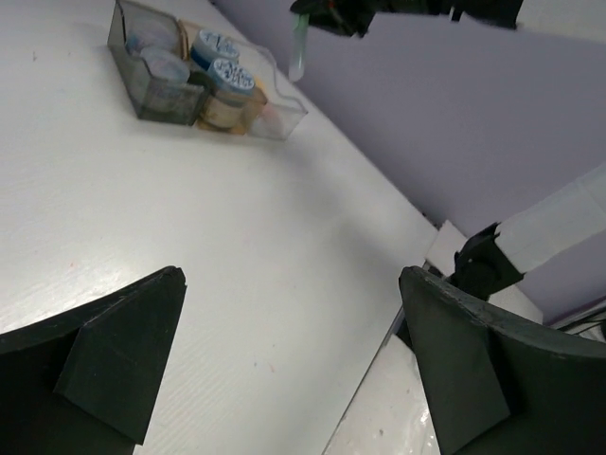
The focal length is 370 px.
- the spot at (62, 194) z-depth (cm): 33
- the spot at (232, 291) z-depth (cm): 37
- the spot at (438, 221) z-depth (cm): 77
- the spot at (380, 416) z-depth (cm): 38
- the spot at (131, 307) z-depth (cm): 11
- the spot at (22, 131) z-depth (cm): 34
